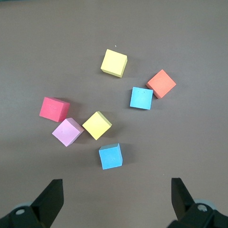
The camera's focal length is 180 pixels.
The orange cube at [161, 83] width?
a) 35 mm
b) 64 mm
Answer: b
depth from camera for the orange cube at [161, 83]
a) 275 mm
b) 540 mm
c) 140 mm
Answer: b
